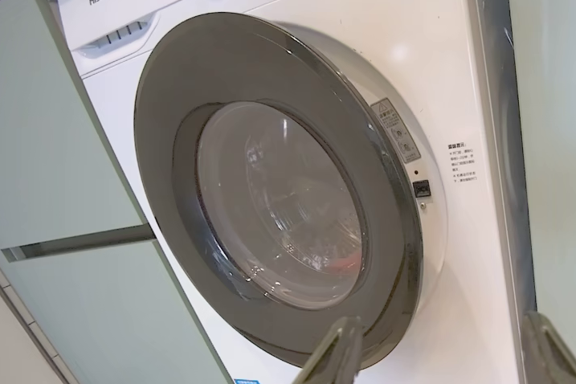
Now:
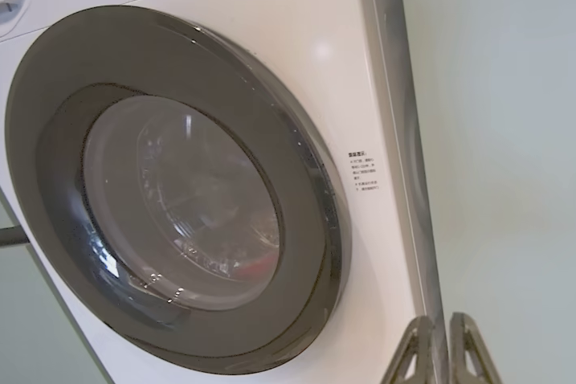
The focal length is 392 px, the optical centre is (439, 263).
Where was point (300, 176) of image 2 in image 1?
[399, 170]
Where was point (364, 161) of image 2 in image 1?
[463, 152]
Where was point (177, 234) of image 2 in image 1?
[278, 230]
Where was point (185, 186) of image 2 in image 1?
[288, 184]
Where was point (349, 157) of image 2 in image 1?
[449, 148]
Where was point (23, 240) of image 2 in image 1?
[150, 237]
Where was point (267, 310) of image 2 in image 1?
[364, 300]
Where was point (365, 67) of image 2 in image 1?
[463, 58]
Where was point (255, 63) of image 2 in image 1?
[357, 62]
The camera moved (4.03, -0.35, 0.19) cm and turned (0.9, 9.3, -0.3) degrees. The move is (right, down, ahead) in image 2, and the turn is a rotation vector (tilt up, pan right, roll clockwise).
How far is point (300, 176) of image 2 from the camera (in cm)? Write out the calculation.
In image 1: (399, 170)
Lens distortion: small
Corrected for the turn = (399, 170) rotated by (-0.9, -9.3, 0.3) degrees = (334, 173)
Disparity in x = 334 - 300 = 34 px
Pixels from centre = 334 - 439 = -105 px
Depth = (focal length * move right - pixels from centre * move ahead) / disparity = (392 * 4.03 - (-105) * 0.19) / 34 = (1579.76 - (-19.95)) / 34 = 1599.71 / 34 = 47.1 cm
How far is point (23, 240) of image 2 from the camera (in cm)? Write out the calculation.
In image 1: (150, 237)
Lens distortion: too large to triangulate
Depth by eye ~ 60.4 cm
